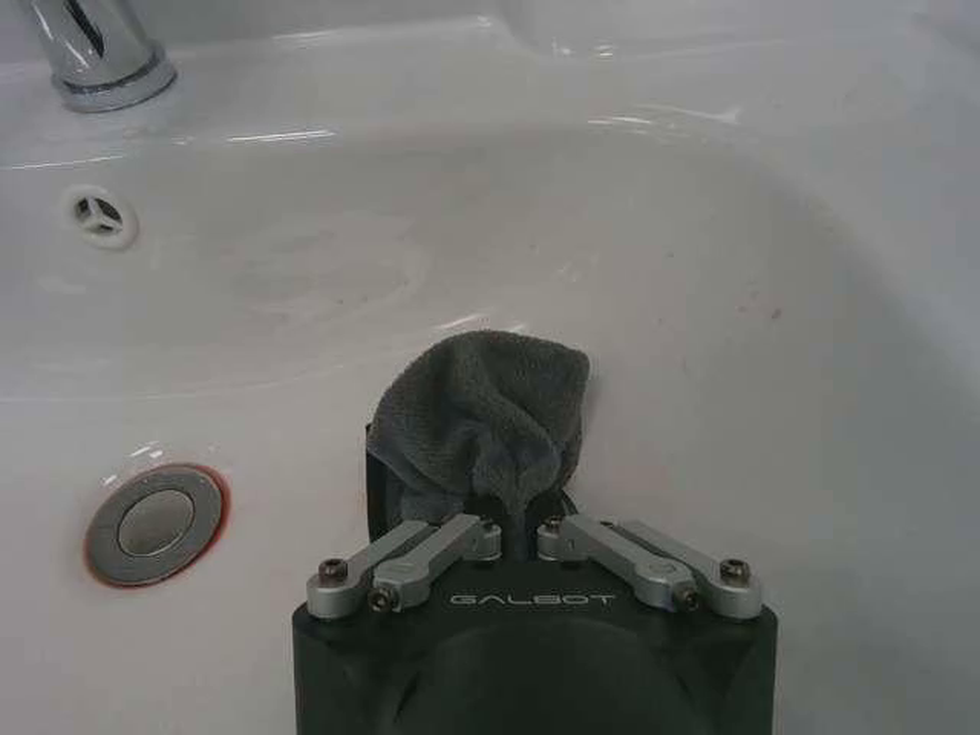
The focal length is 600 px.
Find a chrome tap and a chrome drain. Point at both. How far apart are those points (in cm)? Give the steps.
Chrome tap: at (97, 52), depth ≈ 25.0 cm
Chrome drain: at (155, 522), depth ≈ 27.4 cm
Difference across the image ≈ 20.6 cm
Depth difference = 27.4 - 25.0 = 2.4 cm
Distance = √(difference across the image² + depth difference²) = √(20.6² + 2.4²) = 20.7 cm
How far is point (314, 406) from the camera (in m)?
0.29
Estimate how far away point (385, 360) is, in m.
0.28
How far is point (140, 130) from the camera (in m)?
0.25
